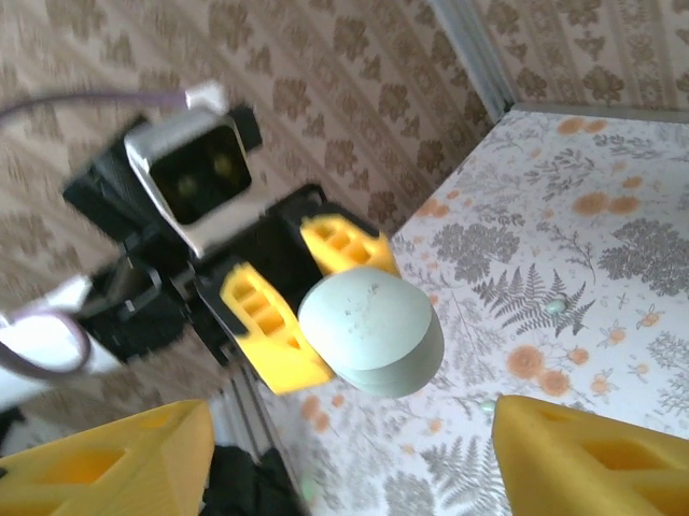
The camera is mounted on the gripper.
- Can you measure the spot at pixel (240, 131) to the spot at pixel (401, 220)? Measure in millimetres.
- 695 millimeters.
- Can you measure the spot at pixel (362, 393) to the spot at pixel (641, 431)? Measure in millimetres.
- 559 millimeters.
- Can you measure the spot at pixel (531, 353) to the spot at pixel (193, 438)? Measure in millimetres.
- 476 millimeters.
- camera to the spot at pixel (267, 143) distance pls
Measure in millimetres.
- 702 millimeters.
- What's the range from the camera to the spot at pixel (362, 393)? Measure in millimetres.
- 605 millimeters.
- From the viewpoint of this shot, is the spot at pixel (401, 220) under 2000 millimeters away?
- Yes.
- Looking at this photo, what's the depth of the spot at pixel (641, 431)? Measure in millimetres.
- 72 millimeters.
